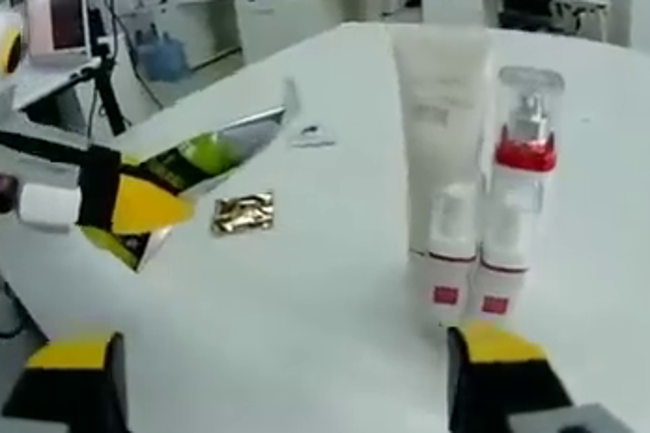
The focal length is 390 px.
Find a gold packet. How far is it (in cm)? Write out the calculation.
Position in the image: (243, 211)
Opposite edges: (214, 218), (273, 210)
Apparent span = sqrt((273 - 214)^2 + (218 - 210)^2) = 60 px
Actual span ≈ 6.2 cm
Distance from the camera = focal length * actual span / apparent span = 390 * 6.2 / 60 = 40.3 cm
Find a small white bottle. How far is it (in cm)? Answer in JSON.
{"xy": [449, 256], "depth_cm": 19.2}
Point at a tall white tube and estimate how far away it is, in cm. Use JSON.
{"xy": [439, 135], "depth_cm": 21.7}
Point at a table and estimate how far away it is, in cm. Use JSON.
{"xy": [290, 368], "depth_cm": 23.4}
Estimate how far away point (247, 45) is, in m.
3.124
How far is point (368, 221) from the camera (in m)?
0.355
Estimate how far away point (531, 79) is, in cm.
18.0
